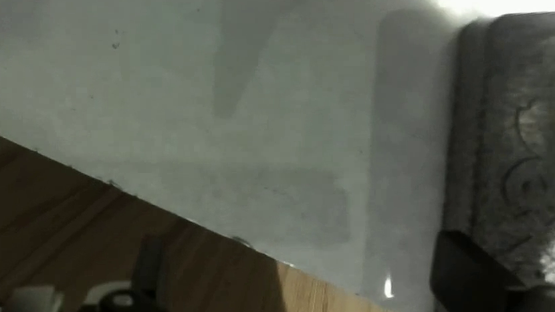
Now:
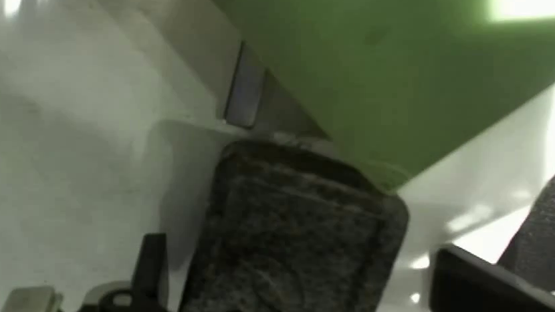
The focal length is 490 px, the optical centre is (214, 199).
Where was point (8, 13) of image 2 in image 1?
out of view
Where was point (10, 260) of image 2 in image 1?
[334, 140]
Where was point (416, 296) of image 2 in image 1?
out of view
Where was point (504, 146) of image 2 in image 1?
out of view
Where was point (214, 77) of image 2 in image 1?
out of view
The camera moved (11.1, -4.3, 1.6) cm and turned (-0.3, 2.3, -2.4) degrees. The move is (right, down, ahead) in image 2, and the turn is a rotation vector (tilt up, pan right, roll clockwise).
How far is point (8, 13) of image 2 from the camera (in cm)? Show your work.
In image 1: out of view, so can't triangulate
Estimated depth ≈ 15.3 cm
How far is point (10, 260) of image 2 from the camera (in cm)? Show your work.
In image 1: (334, 140)
Lens distortion: small
Corrected for the turn = (334, 140) rotated by (0.3, -2.3, 2.4) degrees = (316, 143)
Parallax in x = 316 − 10 = 306 px
Pixels from centre = 316 − 214 = 102 px
Depth = (focal length × move right − pixels from centre × move ahead) ÷ parallax = (490 × 11.1 − 102 × 1.6) ÷ 306 = (5439 − 163.2) ÷ 306 = 5275.8 ÷ 306 = 17.2 cm
